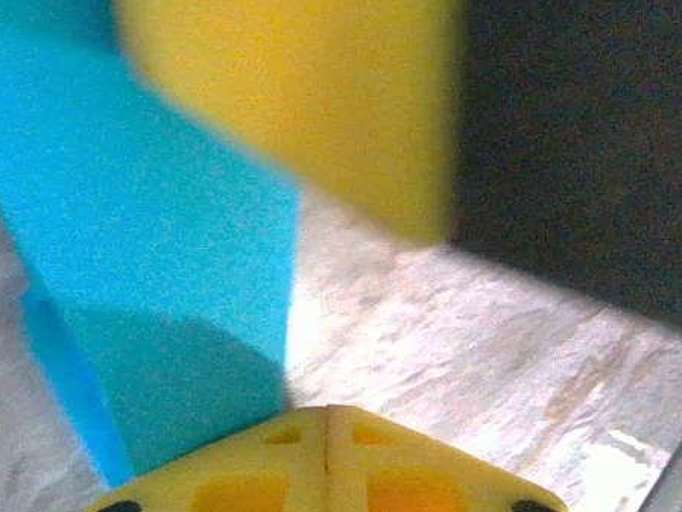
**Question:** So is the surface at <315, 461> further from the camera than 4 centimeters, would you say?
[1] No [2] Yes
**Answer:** [2] Yes

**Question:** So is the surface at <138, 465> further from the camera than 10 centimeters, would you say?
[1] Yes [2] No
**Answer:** [2] No

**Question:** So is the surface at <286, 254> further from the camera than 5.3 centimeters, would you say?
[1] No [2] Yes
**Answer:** [2] Yes

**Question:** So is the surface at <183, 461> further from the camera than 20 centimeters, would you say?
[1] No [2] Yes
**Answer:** [1] No

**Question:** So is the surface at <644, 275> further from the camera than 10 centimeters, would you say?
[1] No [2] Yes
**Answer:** [1] No

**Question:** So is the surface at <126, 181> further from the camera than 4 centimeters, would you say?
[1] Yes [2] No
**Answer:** [1] Yes

